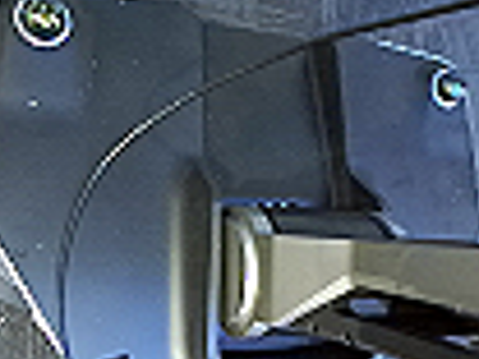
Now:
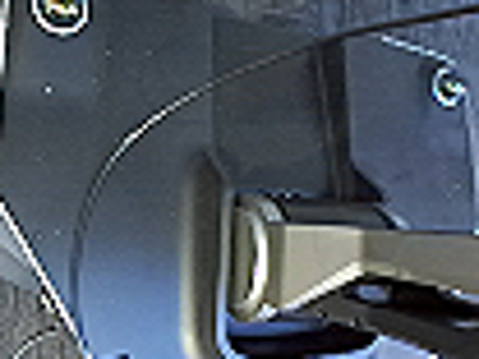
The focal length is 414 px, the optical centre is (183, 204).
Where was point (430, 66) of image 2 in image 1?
[429, 69]
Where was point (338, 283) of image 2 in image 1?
[329, 296]
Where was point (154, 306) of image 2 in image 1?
[142, 322]
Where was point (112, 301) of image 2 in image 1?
[99, 318]
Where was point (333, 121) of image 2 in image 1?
[329, 127]
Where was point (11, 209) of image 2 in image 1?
out of view
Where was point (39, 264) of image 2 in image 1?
[25, 287]
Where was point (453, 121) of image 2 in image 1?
[453, 125]
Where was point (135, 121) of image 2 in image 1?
[122, 131]
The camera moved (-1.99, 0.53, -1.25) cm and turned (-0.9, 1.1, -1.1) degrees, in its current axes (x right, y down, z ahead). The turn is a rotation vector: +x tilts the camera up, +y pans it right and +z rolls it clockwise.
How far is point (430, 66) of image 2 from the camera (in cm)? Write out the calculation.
In image 1: (429, 69)
Lens distortion: small
With the camera's turn undone = (429, 69) rotated by (0.9, -1.1, 1.1) degrees = (422, 68)
Parallax in x = 422 - 430 = -8 px, too small to triangulate
Estimated depth: about 60.8 cm
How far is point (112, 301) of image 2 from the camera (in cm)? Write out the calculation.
In image 1: (99, 318)
Lens distortion: small
With the camera's turn undone = (99, 318) rotated by (0.9, -1.1, 1.1) degrees = (89, 310)
Parallax in x = 89 - 112 = -23 px
Pixels from centre = 89 - 183 = -94 px
Depth = (focal length * move right - pixels from centre * move ahead) / parallax = (414 * (-1.99) - (-94) * (-1.25)) / (-23) = (-823.86 - 117.5) / (-23) = -941.36 / (-23) = 40.9 cm
